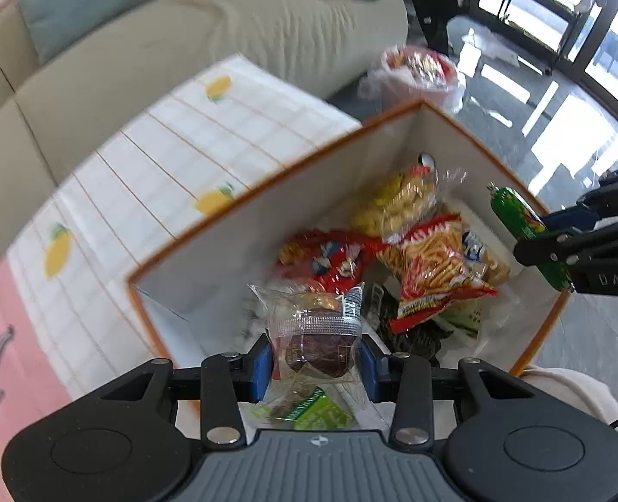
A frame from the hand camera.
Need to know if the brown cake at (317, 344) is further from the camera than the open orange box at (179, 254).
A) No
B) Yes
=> A) No
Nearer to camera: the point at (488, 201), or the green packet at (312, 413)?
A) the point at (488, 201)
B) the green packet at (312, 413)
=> B) the green packet at (312, 413)
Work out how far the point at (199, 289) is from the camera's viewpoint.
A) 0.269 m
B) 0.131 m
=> A) 0.269 m
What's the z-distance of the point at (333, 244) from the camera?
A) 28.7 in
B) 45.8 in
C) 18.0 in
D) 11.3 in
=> D) 11.3 in
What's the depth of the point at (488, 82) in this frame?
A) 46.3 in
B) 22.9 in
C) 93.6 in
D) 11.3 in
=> A) 46.3 in
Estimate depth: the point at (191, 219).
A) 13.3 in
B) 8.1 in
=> A) 13.3 in
